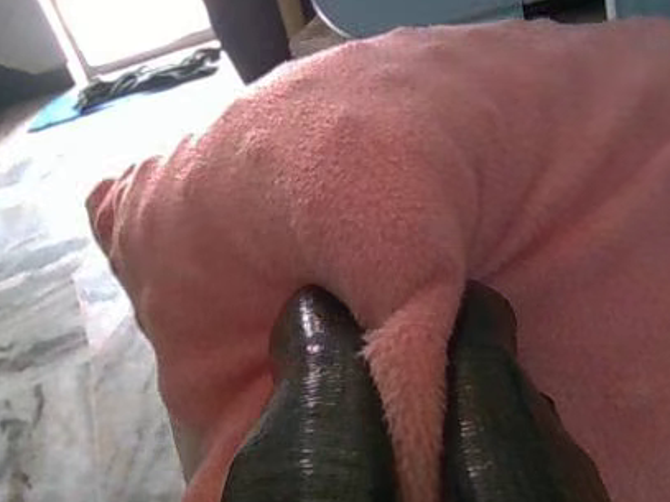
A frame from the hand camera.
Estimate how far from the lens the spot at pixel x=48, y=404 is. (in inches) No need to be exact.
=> 38 in from the camera.
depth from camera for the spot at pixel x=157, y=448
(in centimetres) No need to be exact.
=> Around 83 cm.
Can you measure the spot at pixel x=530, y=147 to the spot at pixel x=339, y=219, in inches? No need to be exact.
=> Roughly 2 in.
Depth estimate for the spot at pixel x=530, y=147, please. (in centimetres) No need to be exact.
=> The depth is 11 cm.
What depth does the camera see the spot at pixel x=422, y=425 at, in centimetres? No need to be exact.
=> It's roughly 6 cm from the lens.
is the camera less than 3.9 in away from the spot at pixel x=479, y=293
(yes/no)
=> Yes.
